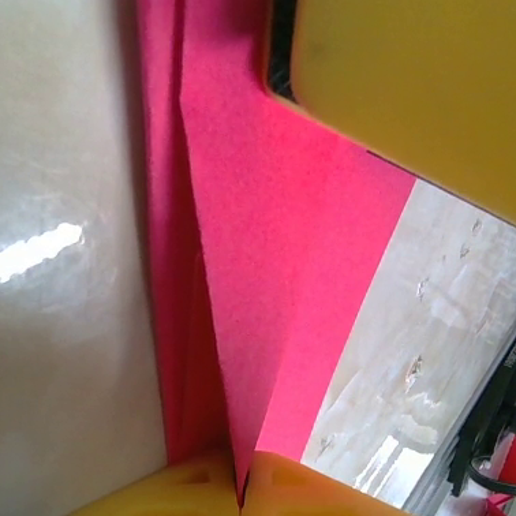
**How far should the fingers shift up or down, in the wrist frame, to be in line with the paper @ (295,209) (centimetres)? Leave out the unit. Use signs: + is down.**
-4.7

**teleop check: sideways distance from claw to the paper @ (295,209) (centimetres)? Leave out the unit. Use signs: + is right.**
+0.8

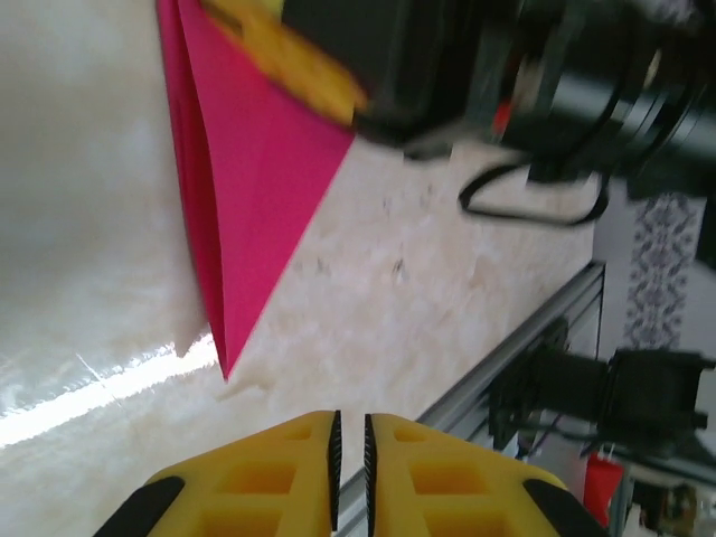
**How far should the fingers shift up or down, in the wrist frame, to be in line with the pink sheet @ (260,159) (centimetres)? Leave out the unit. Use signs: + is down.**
-3.7

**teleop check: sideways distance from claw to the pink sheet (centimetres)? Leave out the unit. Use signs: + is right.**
-3.6

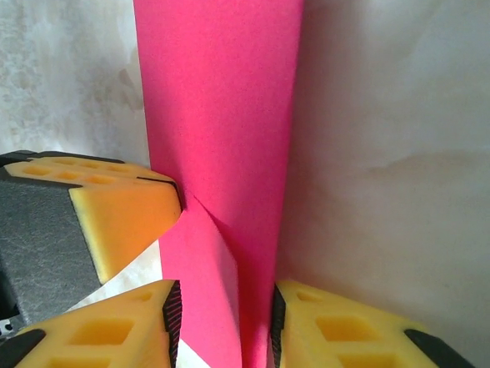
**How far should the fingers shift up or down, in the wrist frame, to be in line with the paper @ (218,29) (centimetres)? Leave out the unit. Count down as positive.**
-6.8

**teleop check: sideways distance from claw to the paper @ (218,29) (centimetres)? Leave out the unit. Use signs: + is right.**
-0.2

